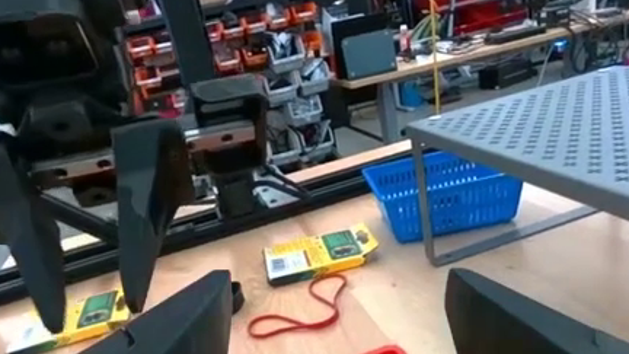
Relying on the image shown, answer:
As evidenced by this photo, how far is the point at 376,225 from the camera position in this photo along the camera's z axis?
0.56 metres

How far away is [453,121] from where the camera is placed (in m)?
0.39

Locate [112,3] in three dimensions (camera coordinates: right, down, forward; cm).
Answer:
(-8.5, -7.2, 19.7)

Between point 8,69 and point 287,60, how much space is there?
2.00 meters

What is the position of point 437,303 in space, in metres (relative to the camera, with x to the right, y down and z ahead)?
(0.102, 0.106, 0.391)

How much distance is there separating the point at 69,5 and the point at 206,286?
0.14 m

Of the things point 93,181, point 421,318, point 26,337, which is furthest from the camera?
point 26,337

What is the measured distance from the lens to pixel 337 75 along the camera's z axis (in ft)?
7.46

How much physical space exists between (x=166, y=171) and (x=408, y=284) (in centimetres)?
27.9

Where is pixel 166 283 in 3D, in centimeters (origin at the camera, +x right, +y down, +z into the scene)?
(-16.7, 12.0, 51.8)

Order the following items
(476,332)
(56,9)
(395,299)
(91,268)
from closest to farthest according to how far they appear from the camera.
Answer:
(476,332)
(56,9)
(395,299)
(91,268)

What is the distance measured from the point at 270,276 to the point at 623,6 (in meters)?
2.89

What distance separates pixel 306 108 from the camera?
2.23 metres

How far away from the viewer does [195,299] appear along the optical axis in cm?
8.4

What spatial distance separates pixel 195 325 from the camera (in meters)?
0.08

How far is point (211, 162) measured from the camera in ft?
0.78

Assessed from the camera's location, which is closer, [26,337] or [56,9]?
[56,9]

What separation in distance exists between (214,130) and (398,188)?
38.6cm

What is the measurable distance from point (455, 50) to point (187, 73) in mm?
2054

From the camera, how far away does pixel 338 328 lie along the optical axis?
38.3 cm

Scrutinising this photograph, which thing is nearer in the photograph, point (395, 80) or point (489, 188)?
point (489, 188)

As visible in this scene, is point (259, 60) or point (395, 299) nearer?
point (395, 299)

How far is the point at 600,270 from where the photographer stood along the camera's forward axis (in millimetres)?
390
